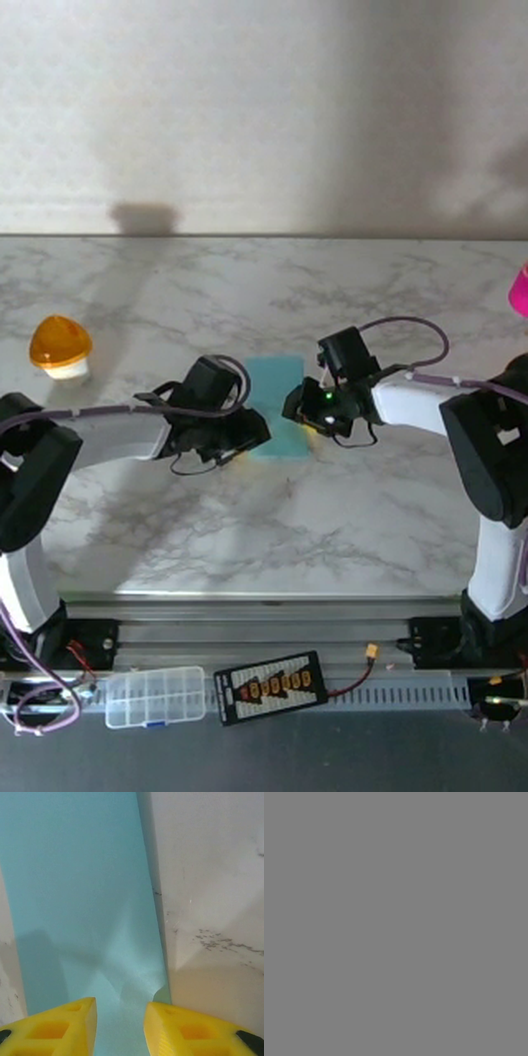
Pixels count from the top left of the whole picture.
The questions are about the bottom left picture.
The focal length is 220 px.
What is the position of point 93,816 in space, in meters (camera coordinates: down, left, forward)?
(-0.043, 0.015, 0.085)

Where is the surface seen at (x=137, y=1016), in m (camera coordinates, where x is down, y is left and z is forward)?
(0.041, -0.002, 0.096)

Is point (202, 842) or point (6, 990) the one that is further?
point (6, 990)

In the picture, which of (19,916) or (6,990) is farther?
(6,990)

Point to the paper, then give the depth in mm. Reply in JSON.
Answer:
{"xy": [75, 891], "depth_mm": 99}

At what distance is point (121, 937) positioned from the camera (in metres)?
0.090

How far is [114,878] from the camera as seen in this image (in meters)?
0.086

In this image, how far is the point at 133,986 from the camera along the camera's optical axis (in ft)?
0.305

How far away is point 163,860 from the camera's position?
7.4 cm

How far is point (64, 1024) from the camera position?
6.9 centimetres

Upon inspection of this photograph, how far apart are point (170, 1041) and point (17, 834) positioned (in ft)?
0.399

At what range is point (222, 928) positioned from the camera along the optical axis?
0.069 meters

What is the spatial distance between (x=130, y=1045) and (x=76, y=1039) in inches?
2.00

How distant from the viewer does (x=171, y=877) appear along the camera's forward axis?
74 millimetres

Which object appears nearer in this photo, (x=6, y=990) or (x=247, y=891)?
(x=247, y=891)

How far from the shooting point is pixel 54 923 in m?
0.112

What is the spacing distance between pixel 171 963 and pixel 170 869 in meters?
0.034

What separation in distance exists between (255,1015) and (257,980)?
0.012m
